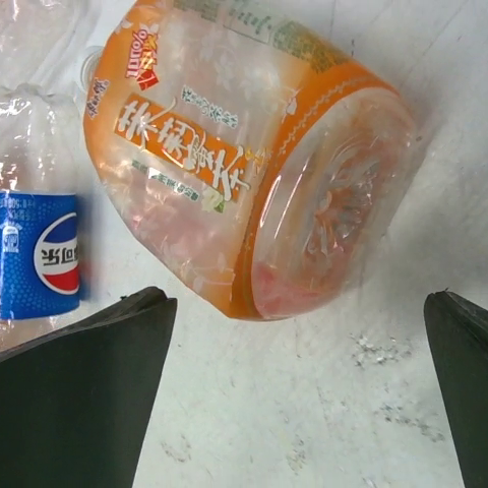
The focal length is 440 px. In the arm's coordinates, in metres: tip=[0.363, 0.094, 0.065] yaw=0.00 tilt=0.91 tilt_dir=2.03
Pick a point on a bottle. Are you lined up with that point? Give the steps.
Bottle: pixel (20, 122)
Where the gripper would land if it went straight down: (366, 274)
Error right in the picture ≈ -0.207 m
Error up in the picture ≈ 0.081 m
Picture right, in the arm's axes = (cos(yaw), sin(yaw)) = (cos(0.00), sin(0.00)) = (1.000, 0.000)
Picture up, in the arm's axes = (-sin(yaw), cos(yaw)) = (0.000, 1.000)
Move = error right × picture right + error up × picture up = -0.207 × (1.000, 0.000) + 0.081 × (0.000, 1.000) = (-0.207, 0.081) m
Goal = tip + move = (0.363, 0.094) + (-0.207, 0.081) = (0.156, 0.175) m
Length of the move = √((-0.207)² + 0.081²) = 0.222 m
Lined up (within 0.02 m)? 0.222 ≥ 0.02, so no
